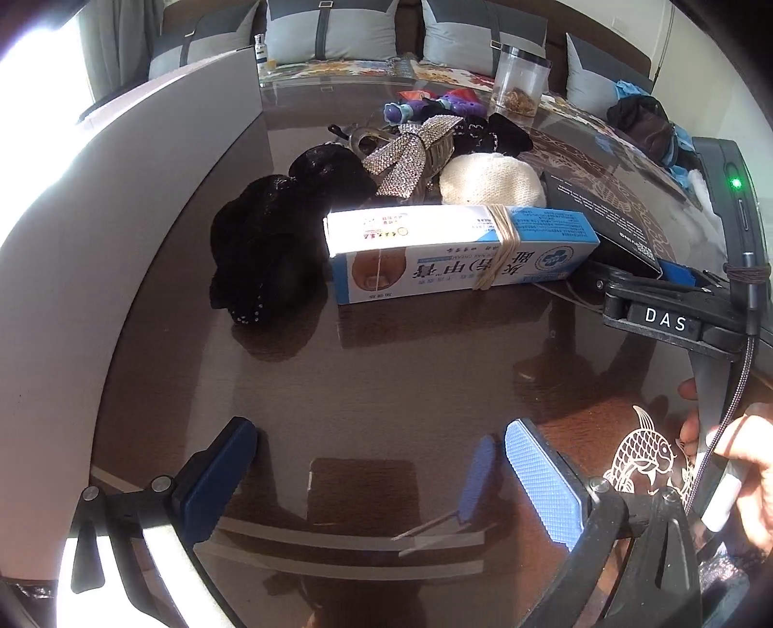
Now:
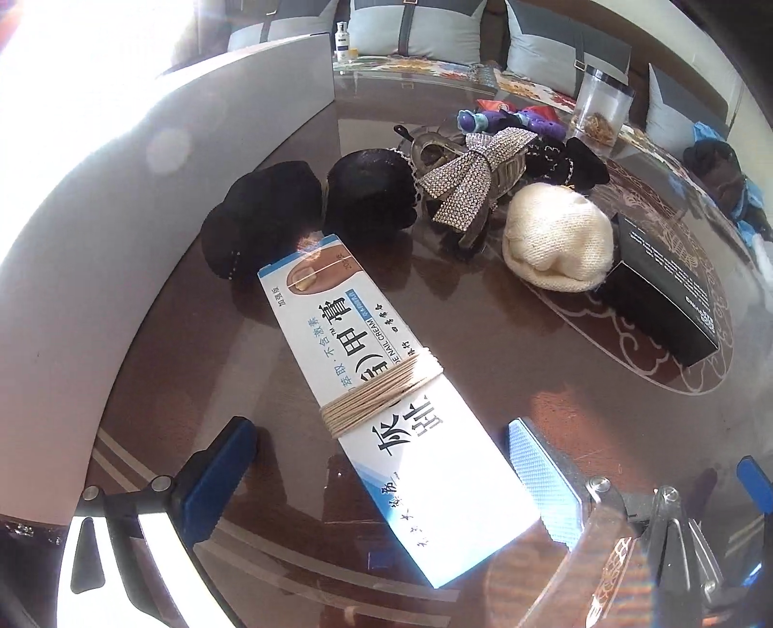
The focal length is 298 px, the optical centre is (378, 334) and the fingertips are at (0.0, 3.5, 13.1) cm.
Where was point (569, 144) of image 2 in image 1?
[492, 120]
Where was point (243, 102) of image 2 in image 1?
[177, 125]
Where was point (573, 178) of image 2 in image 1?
[499, 149]
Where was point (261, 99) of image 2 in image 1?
[197, 118]
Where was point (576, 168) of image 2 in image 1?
[500, 140]
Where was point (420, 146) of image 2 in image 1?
[357, 138]
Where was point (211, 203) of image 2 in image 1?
[164, 225]
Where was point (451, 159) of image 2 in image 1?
[388, 143]
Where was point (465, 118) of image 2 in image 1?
[391, 110]
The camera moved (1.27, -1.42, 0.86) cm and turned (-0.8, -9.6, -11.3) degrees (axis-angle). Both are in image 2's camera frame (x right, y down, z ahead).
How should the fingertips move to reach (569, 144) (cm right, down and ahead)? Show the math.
Same point in image 1: (492, 120)
Lens distortion: too large to triangulate
Depth by eye ≈ 16.6 cm
Right of the camera ≈ 15.4 cm
Down from the camera ≈ -15.3 cm
From the fingertips = (right, down, depth) - fingertips = (15.4, -15.3, 16.6) - (0.0, 3.5, 13.1) = (15.4, -18.8, 3.5) cm
Between the fingers? no
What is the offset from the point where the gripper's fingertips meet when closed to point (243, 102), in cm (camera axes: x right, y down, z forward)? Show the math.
Same point in image 1: (177, 125)
Lens distortion: too large to triangulate
Depth by eye ≈ 15.5 cm
Right of the camera ≈ -10.1 cm
Down from the camera ≈ -17.5 cm
From the fingertips = (right, down, depth) - fingertips = (-10.1, -17.5, 15.5) - (0.0, 3.5, 13.1) = (-10.1, -21.0, 2.4) cm
Between the fingers? no
